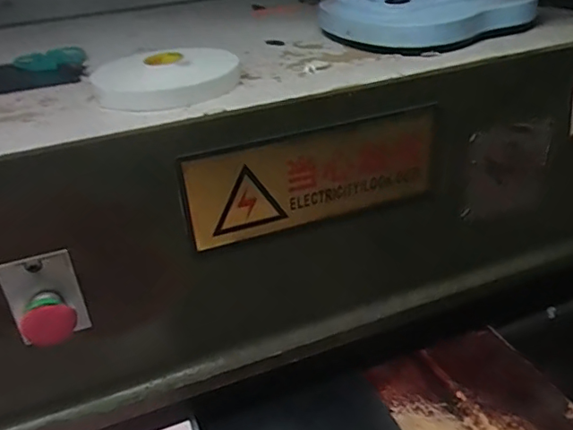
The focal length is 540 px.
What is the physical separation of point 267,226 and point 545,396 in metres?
0.392

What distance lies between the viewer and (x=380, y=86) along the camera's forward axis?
20.16 inches

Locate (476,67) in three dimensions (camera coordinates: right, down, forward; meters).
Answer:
(0.191, -0.148, 0.540)

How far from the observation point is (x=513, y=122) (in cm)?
60.1

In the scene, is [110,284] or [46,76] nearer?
[110,284]

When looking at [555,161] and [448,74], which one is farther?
[555,161]

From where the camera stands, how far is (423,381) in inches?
26.08

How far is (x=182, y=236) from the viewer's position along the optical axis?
1.678 feet

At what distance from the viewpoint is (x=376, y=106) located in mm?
524

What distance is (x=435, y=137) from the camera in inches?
22.29

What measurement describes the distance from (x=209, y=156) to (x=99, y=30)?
40.5 cm

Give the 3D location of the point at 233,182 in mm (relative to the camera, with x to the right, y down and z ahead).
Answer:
(-50, -30, 502)

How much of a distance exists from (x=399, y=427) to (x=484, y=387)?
4.71 inches

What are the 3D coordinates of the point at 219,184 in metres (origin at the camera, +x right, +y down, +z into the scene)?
(-0.062, -0.028, 0.499)

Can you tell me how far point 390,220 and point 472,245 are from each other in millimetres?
131

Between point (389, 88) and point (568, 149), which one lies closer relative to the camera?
point (389, 88)

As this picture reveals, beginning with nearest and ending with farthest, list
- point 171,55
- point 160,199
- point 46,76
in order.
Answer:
1. point 160,199
2. point 171,55
3. point 46,76

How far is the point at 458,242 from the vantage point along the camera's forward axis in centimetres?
64.7

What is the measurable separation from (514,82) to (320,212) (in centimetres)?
24.9

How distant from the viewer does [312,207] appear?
551 millimetres

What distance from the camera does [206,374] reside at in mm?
585

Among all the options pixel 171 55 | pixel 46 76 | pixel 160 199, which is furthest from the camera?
pixel 46 76

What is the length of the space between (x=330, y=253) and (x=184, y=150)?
0.199 metres
